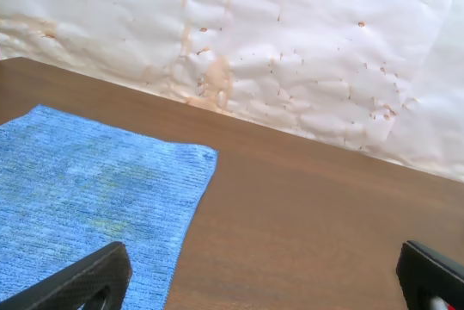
Determine how far the end effector tips are from the cloth at (x=94, y=184). (in mm) Tell me briefly. Distance from the fingertips to the cloth at (x=94, y=184): 305 mm.
